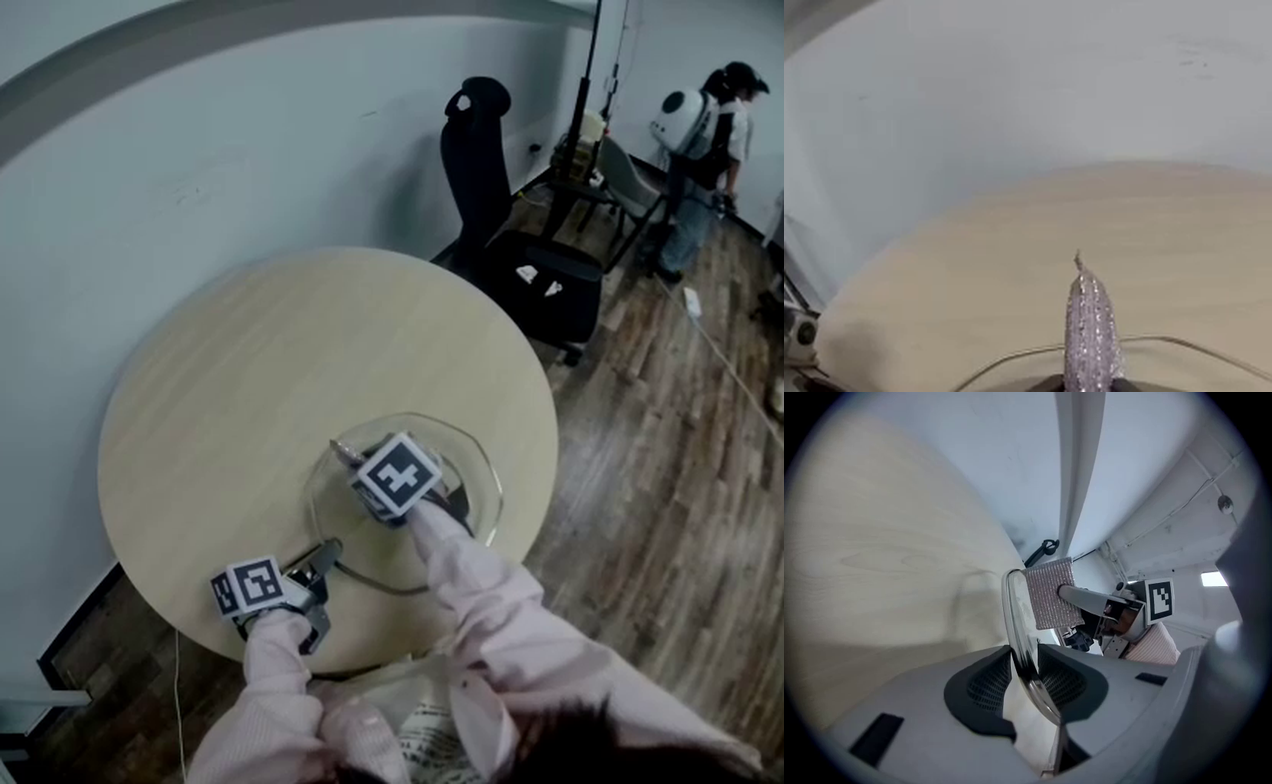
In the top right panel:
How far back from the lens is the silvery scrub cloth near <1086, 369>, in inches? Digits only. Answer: 3.5
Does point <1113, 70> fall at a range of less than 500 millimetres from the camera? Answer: no
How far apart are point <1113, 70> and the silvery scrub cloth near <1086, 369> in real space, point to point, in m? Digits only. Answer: 0.705
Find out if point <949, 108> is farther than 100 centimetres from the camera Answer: no
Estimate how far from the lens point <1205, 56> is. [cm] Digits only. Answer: 55.8
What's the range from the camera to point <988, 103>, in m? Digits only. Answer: 0.771
